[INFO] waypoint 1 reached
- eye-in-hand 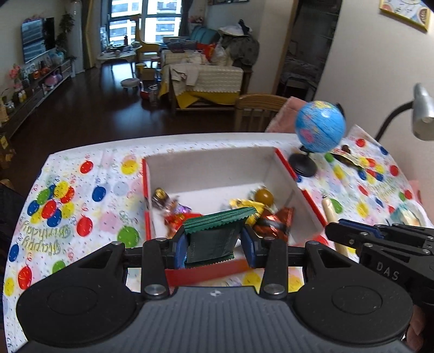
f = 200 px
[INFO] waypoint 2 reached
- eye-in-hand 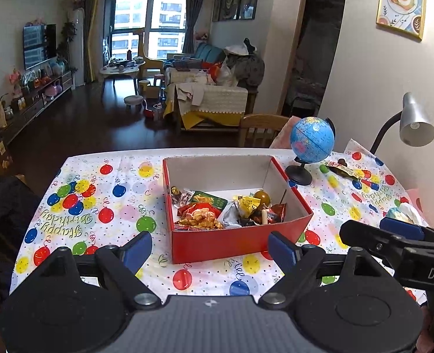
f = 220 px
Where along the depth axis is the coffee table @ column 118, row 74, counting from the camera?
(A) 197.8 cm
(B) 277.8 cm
(B) 277.8 cm

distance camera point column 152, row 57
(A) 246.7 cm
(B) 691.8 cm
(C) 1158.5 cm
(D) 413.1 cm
(D) 413.1 cm

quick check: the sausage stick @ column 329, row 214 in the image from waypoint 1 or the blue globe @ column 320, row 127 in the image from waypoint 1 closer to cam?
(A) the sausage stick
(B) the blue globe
(A) the sausage stick

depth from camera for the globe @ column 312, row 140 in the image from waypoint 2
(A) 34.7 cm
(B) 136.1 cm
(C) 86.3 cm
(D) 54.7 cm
(D) 54.7 cm

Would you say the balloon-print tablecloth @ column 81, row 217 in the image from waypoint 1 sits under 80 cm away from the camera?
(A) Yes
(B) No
(A) Yes

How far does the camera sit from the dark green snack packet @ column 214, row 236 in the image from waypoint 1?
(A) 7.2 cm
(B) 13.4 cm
(B) 13.4 cm

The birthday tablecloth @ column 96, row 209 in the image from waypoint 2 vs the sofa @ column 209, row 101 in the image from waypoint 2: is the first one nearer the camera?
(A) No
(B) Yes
(B) Yes

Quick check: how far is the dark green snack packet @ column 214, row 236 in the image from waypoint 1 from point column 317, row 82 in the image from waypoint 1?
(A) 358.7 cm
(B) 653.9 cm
(A) 358.7 cm

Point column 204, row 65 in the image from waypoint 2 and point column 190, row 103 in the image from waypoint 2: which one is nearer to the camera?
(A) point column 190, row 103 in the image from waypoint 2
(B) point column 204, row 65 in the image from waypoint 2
(A) point column 190, row 103 in the image from waypoint 2

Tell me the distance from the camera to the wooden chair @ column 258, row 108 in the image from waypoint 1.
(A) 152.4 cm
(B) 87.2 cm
(B) 87.2 cm

